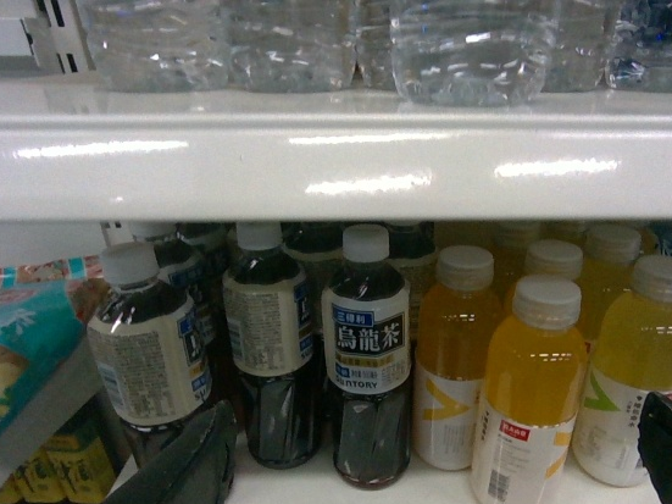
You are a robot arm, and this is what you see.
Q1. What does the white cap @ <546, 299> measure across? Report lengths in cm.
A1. 4

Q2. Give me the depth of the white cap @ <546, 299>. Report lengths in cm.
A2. 29

